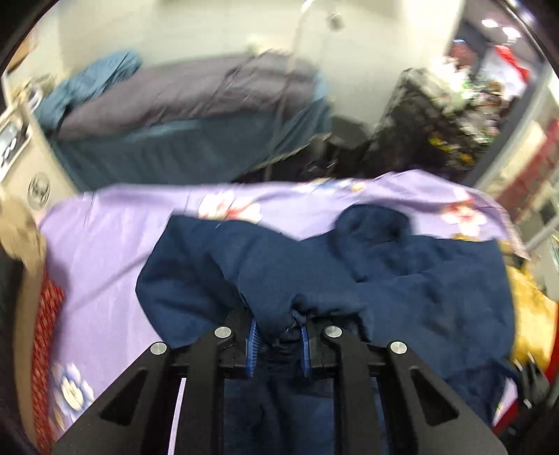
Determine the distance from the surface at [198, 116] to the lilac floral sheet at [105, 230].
54.0 cm
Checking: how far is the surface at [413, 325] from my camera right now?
24.8 cm
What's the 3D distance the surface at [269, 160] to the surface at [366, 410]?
94.2 cm
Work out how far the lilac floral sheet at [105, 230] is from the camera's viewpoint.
32.2 cm
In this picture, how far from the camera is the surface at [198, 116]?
65.4 cm
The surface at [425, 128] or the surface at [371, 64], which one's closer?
the surface at [425, 128]
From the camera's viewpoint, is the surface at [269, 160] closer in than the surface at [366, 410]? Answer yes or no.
no
